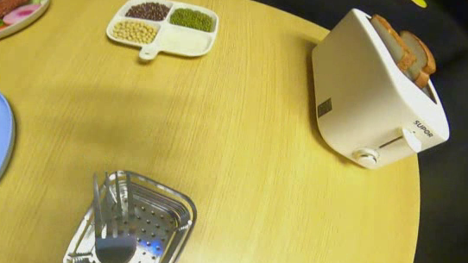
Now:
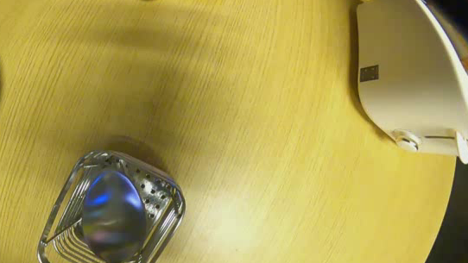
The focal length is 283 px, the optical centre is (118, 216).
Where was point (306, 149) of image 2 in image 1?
[283, 182]
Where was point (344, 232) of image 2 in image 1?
[329, 249]
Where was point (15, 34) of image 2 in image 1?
[32, 92]
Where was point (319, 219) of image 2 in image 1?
[306, 240]
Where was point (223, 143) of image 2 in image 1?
[213, 183]
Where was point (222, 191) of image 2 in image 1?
[217, 224]
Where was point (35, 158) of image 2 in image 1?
[48, 201]
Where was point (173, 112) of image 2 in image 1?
[169, 160]
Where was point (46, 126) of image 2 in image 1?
[59, 172]
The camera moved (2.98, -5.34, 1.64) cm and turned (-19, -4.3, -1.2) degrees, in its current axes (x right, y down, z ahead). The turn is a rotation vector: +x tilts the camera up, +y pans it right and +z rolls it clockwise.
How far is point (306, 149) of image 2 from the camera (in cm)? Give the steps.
Match in image 1: (283, 182)
Lens distortion: too large to triangulate
Depth by eye ≈ 21.8 cm
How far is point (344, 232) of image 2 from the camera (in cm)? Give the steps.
Match in image 1: (329, 249)
Lens distortion: too large to triangulate
Depth by eye ≈ 22.5 cm
